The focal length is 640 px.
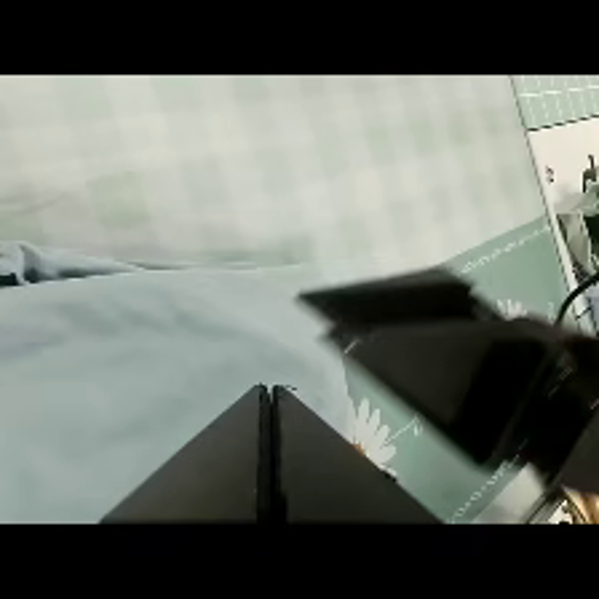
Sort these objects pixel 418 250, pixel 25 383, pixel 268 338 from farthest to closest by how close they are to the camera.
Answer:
pixel 418 250
pixel 268 338
pixel 25 383

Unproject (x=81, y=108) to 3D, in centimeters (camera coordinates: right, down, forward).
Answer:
(-13.6, -13.9, 44.2)

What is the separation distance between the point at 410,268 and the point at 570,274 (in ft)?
1.211

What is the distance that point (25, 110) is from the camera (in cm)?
41.5

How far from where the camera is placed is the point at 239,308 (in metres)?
0.506

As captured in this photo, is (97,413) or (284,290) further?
(284,290)

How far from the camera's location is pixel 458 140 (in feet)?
2.485

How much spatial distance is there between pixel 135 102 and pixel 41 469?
265 mm

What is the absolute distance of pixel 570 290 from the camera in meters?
0.901

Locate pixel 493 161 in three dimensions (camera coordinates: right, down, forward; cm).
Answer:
(26.9, -18.6, 80.6)

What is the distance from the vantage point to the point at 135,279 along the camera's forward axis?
44.9 cm

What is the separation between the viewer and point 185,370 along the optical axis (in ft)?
1.525

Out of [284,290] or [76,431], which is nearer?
[76,431]

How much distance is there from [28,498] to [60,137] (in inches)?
9.14

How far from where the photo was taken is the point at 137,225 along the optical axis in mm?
457

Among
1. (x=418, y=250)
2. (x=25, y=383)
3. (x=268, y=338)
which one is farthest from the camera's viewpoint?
(x=418, y=250)

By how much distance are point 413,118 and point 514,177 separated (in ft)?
0.700

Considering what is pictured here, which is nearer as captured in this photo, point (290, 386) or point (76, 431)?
point (76, 431)

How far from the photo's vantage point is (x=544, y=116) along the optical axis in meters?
0.926

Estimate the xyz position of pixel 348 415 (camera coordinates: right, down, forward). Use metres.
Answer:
(0.062, 0.094, 0.568)

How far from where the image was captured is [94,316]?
1.396ft

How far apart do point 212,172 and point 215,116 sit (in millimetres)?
49

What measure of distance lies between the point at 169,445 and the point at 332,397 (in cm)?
16.7
